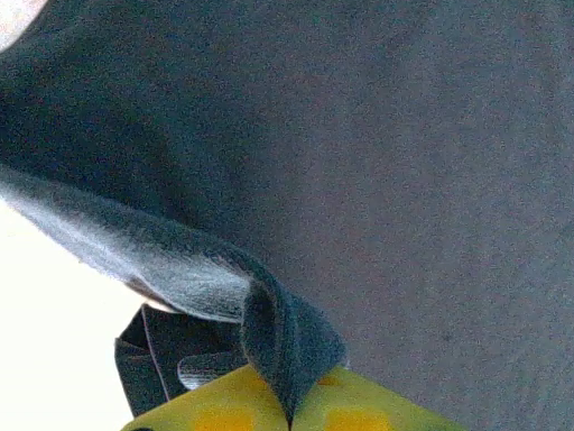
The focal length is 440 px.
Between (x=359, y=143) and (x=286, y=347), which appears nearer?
(x=286, y=347)

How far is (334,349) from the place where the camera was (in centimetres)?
8.9

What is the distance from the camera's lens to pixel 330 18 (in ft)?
0.851

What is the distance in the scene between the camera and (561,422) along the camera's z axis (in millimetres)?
439

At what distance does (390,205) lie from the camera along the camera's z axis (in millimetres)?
300

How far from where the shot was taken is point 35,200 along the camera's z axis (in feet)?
0.569

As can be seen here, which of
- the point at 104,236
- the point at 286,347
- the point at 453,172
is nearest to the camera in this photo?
the point at 286,347

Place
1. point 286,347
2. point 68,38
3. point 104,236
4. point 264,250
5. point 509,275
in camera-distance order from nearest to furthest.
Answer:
point 286,347 < point 104,236 < point 68,38 < point 264,250 < point 509,275

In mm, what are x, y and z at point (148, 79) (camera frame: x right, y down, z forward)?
(-70, -69, 221)

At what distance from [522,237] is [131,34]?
0.332 m

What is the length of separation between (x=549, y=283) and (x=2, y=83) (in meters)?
0.432

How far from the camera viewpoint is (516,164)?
0.348 m

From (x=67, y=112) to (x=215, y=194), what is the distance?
0.273ft

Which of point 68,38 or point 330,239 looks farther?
point 330,239

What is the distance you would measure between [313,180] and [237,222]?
0.182ft

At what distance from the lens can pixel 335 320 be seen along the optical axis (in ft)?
0.970

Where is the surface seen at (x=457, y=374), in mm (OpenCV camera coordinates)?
(142, 132, 358)

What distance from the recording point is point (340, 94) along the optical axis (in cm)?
27.0

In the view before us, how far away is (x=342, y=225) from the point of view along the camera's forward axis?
286mm

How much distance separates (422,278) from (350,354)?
77 mm

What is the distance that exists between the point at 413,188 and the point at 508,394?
0.231 metres

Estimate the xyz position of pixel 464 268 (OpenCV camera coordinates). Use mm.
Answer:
(140, 42, 341)

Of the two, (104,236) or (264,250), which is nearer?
(104,236)
